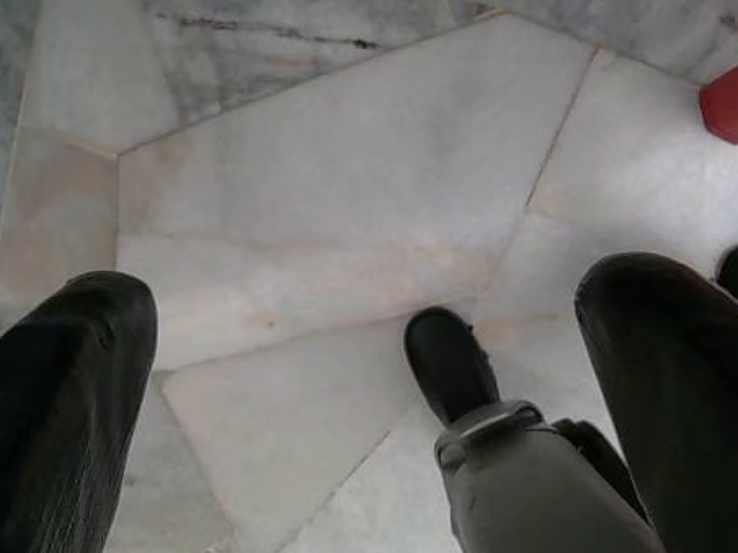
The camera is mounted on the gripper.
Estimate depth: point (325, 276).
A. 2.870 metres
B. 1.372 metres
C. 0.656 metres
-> C
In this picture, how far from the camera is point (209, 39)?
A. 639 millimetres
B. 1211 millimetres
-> A
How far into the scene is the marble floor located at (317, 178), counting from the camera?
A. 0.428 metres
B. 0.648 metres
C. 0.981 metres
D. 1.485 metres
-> B
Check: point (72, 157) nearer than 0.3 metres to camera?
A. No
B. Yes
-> A
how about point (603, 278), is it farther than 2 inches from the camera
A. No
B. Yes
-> B
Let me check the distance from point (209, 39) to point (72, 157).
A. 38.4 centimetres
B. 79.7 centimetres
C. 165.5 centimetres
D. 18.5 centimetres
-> D
